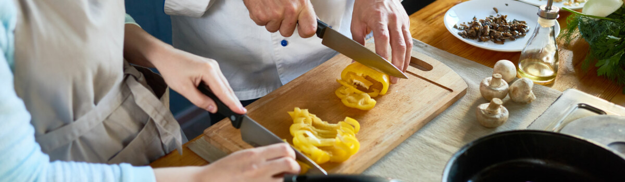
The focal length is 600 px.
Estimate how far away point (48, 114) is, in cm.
83.0
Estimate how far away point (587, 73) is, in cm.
118.8
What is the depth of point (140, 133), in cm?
93.9
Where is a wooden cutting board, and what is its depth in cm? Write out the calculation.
Pixel: (330, 109)
Endpoints: (205, 131), (465, 92)
Apparent size = √((465 - 205)² + (131 - 92)²) = 263 px
Actual size ≈ 48.0 cm
Distance from the camera = focal length · actual size / apparent size = 600 · 48.0 / 263 = 109.5 cm
